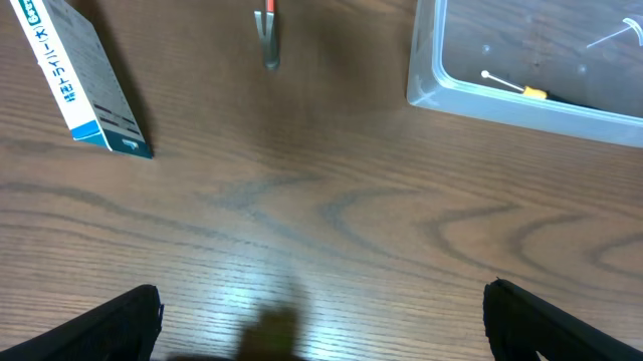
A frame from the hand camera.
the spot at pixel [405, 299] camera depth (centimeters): 33.4
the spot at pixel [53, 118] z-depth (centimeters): 30.5
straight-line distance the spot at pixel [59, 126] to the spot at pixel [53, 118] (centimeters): 0.9
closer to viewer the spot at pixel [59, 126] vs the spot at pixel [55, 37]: spot at pixel [55, 37]
